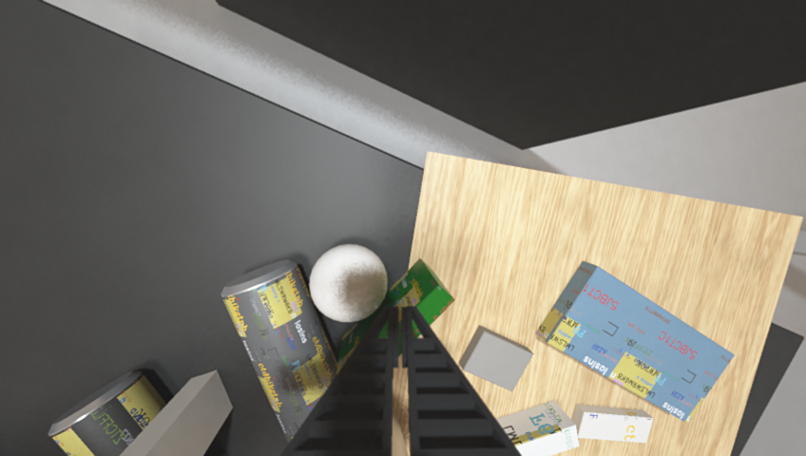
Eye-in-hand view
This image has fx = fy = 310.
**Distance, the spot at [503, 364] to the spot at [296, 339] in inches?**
6.9 inches

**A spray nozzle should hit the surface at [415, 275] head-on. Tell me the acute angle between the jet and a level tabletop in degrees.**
0 deg

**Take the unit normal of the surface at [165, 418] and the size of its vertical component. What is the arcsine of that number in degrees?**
0 deg

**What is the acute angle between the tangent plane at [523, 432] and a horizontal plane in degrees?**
90 deg

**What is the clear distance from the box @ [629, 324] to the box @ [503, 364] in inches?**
0.6 inches

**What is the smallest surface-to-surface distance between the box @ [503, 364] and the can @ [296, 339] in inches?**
3.7 inches

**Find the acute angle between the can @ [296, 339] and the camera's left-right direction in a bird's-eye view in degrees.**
72 deg

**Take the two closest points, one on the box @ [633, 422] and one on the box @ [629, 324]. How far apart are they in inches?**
0.5 inches

